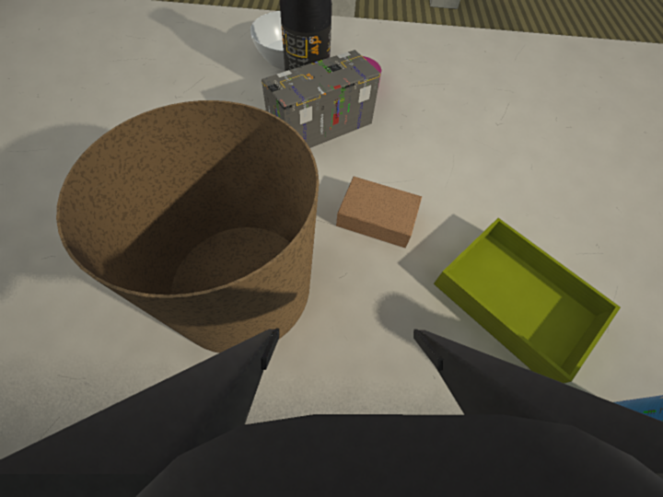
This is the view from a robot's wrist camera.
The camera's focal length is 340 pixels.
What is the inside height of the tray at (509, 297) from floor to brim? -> 21mm
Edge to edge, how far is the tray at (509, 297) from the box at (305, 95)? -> 173mm
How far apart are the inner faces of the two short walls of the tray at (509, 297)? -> 104mm
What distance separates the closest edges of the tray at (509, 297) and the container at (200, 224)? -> 102mm
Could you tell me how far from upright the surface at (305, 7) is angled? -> 23°
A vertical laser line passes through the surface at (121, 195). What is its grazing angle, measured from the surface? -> 3°
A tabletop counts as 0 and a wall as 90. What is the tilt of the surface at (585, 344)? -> 89°
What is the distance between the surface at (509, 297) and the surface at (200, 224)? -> 261mm
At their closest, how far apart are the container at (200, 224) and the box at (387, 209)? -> 41mm
